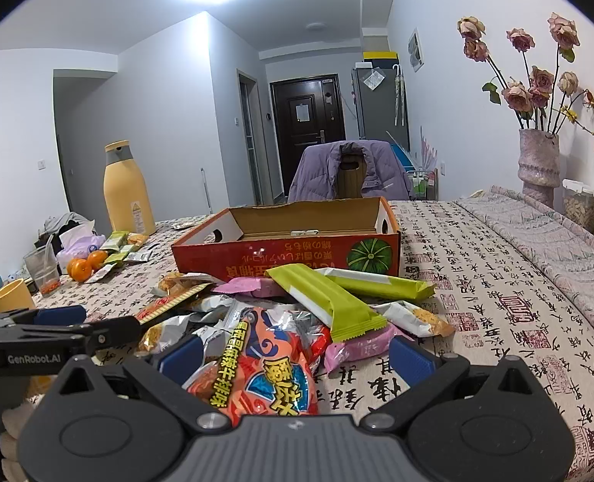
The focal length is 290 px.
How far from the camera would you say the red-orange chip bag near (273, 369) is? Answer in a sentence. I'd estimate 0.192 m.
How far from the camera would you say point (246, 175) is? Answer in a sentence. I'd estimate 3.544 m.
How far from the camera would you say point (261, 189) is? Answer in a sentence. I'd estimate 4.159 m.
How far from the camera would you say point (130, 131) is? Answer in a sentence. I'd estimate 2.868 m.
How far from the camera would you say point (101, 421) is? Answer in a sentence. I'd estimate 0.042 m.
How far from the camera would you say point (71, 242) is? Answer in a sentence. I'd estimate 0.586 m.
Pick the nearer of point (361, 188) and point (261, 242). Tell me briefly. Point (261, 242), by the look of it.
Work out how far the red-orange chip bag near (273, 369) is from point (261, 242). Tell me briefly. Estimated: 0.197 m.
